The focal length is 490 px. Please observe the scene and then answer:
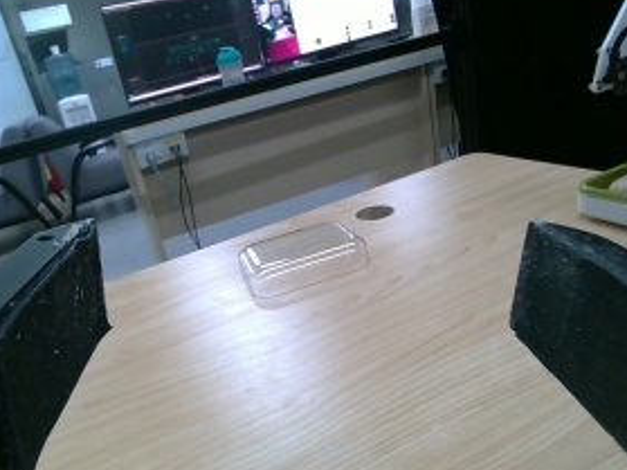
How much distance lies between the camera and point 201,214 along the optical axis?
1.450m

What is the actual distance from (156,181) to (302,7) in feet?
2.380

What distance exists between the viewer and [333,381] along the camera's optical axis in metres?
0.372

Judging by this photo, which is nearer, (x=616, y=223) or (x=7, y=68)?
(x=616, y=223)

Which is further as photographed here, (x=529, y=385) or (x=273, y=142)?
(x=273, y=142)

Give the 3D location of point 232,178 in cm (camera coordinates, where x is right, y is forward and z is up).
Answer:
(-24.6, 145.2, 16.9)

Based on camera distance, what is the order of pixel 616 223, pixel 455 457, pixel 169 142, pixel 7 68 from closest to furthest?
1. pixel 455 457
2. pixel 616 223
3. pixel 169 142
4. pixel 7 68

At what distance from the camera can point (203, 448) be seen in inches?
13.04

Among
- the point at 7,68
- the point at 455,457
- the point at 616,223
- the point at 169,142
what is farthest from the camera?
the point at 7,68

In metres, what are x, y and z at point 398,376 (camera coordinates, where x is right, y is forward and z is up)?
(0.061, 0.363, -0.103)

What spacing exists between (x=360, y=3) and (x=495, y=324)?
1.412 metres

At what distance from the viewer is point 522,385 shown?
13.22 inches

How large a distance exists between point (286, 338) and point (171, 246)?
3.545 feet

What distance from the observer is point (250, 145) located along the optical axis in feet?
4.712

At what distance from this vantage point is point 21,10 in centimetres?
367.2

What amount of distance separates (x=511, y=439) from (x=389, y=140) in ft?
4.647

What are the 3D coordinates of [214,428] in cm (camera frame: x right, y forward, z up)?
(-7.2, 34.8, -14.0)

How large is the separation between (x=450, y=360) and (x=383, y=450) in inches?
3.79

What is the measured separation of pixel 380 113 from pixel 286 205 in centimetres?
42.1

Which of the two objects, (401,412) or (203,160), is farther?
(203,160)

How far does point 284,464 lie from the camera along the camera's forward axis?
1.010 feet

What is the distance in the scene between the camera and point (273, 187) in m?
1.520

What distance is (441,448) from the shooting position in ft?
0.983
